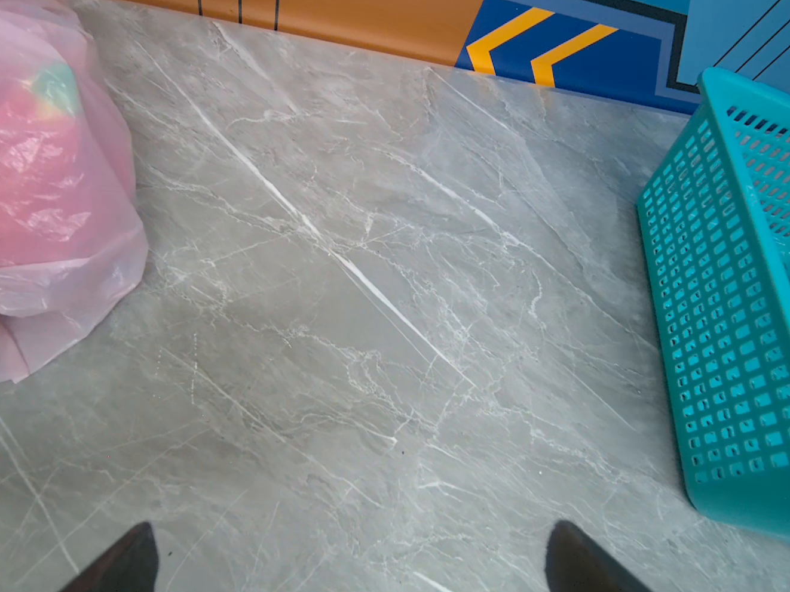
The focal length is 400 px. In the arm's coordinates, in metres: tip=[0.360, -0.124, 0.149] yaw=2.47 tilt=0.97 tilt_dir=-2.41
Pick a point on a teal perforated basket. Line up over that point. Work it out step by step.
Teal perforated basket: at (726, 337)
Where the gripper would land: (287, 546)
Gap right in the image ≈ 0.272 m
Gap up in the image ≈ 0.110 m
Image right, in the arm's axes = (cos(yaw), sin(yaw)) = (cos(2.47), sin(2.47)) = (-0.783, 0.622)
Image up, in the arm's axes = (-sin(yaw), cos(yaw)) = (-0.622, -0.783)
Move = gap right × image right + gap up × image up = 0.272 × (-0.783, 0.622) + 0.110 × (-0.622, -0.783) = (-0.281, 0.083) m
Target = tip + move = (0.360, -0.124) + (-0.281, 0.083) = (0.079, -0.041) m
Distance to move = √((-0.281)² + 0.083²) = 0.293 m
Lined up already (within 0.02 m)? 0.293 ≥ 0.02, so no
